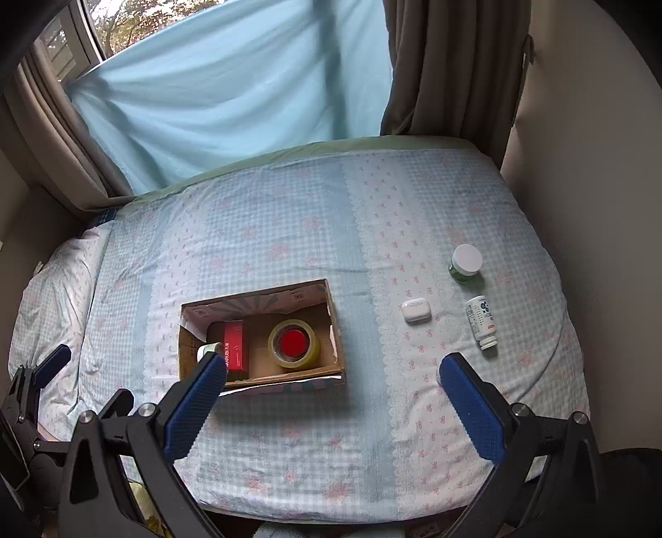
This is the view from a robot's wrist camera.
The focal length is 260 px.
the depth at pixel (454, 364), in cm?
About 9.9 cm
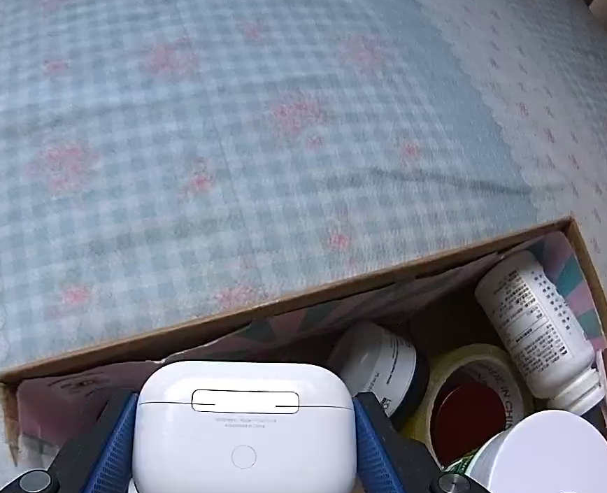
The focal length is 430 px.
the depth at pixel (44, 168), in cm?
About 25.3 cm
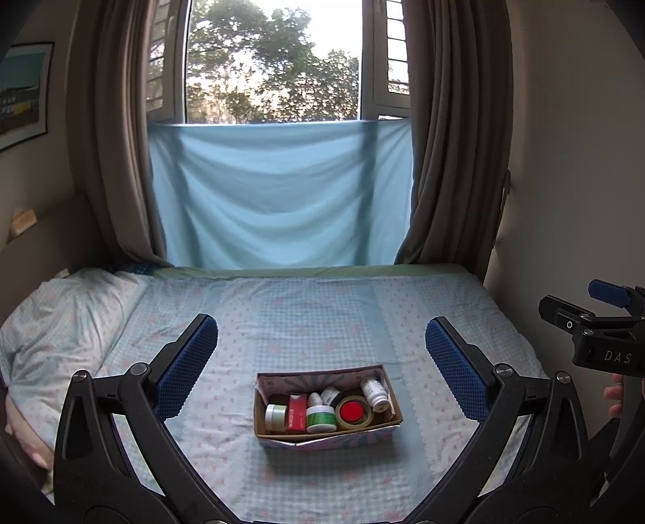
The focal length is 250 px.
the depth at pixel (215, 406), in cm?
About 50.9 cm
